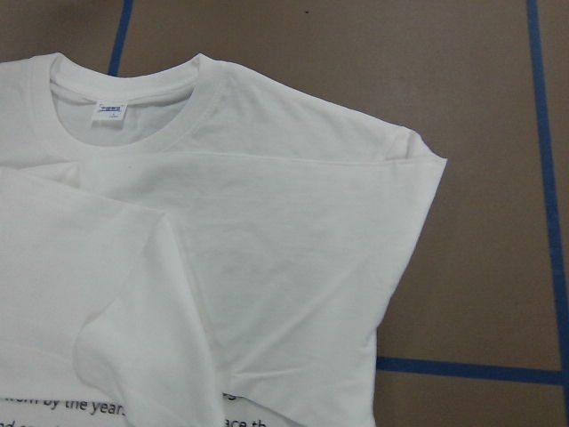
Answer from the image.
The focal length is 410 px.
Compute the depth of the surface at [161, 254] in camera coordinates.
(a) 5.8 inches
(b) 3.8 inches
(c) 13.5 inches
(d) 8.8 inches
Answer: c
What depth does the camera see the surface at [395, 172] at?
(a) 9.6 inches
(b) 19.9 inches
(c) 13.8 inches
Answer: c
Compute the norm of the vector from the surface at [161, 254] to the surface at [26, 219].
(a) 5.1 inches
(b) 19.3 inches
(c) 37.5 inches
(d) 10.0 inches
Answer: a
